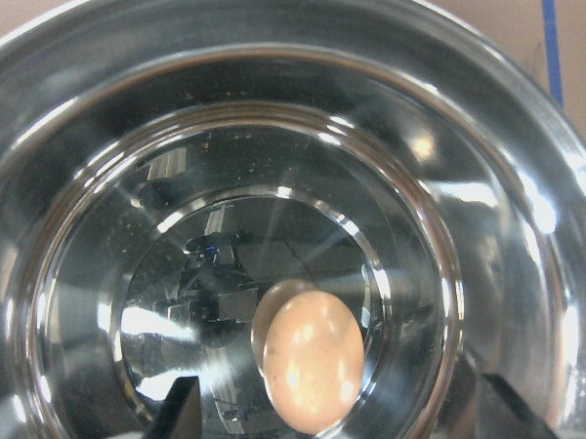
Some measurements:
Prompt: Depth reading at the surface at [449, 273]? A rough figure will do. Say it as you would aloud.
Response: nine inches

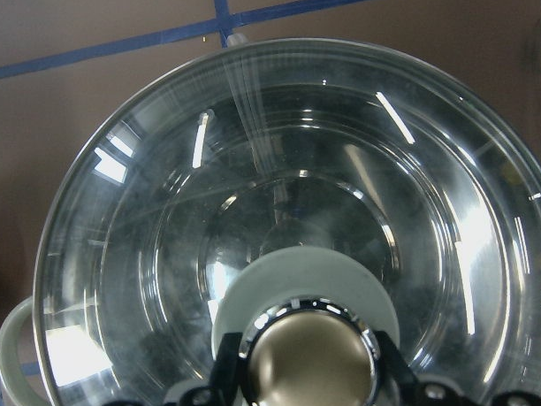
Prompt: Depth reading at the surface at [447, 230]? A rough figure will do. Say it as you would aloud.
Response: nine inches

